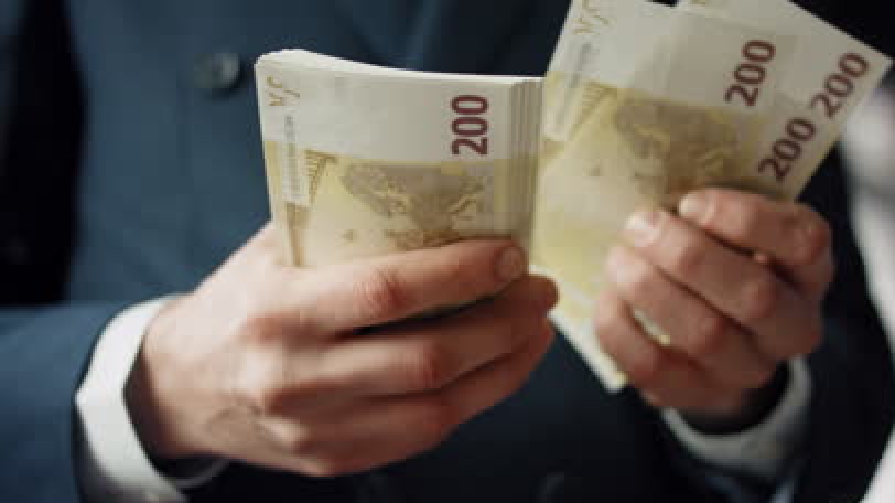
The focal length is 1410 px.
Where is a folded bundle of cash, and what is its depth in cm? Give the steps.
Position in the image: (393, 155)
Edge pixels: (265, 151), (536, 162)
Span in the image = √((536 − 265)² + (162 − 151)²) = 271 px
Actual span ≈ 8.9 cm
Distance from the camera = focal length × actual span ÷ span in the image = 1410 × 8.9 ÷ 271 = 46.3 cm
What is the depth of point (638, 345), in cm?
54.4
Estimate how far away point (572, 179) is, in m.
0.546
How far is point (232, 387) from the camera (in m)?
0.480
